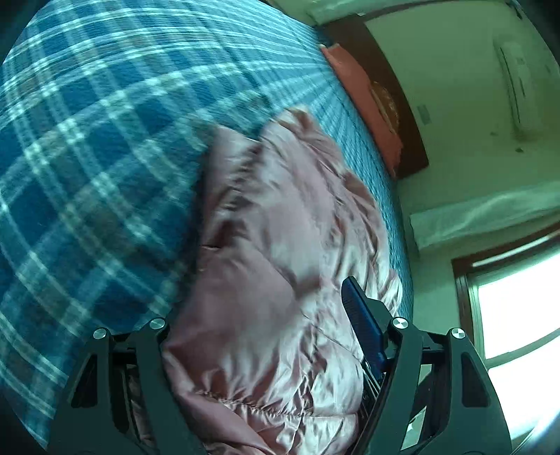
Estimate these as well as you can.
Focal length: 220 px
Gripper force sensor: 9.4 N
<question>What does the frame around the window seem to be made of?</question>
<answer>Brown wood</answer>
<question>What distance separates pixel 460,262 from the camera in mm? Return JSON.</question>
<answer>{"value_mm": 909}</answer>
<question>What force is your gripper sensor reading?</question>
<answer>My gripper force sensor reads 9.4 N.</answer>
<question>Taking pixel 229,113 as the closer one, how much farther is pixel 263,79 in mm? Return JSON.</question>
<answer>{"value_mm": 64}</answer>
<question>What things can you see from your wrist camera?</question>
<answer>I can see a crumpled pink garment, a blue plaid bed cover, reddish-orange pillows, a wooden headboard, a window, a wall-mounted unit and my gripper's fingers.</answer>
<question>the depth at the reddish pillow at 364,104 in mm? Return JSON.</question>
<answer>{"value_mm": 1119}</answer>
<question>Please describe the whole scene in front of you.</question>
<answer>I'm looking at a bed with a blue plaid cover, and the view is tilted. A crumpled, shiny pink piece of clothing lies on it, right by my dark gripper fingers. Beyond it are reddish-orange pillows, a dark headboard, a pale wall and a bright window.</answer>
